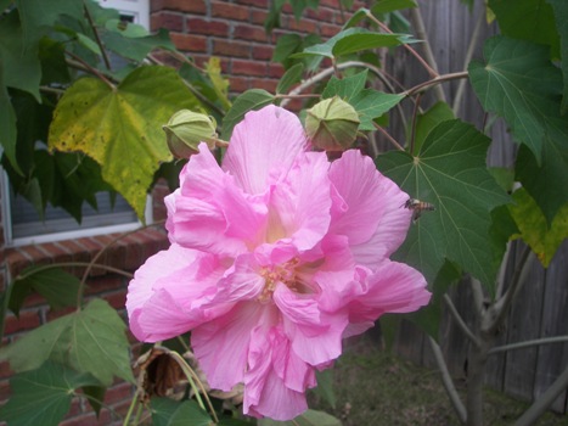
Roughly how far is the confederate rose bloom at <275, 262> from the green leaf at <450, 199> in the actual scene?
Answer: About 12.1 cm
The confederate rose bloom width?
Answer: About 11.0 cm
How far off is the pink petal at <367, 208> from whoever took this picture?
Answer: About 34.2 cm
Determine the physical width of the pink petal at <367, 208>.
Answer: About 4.7 cm
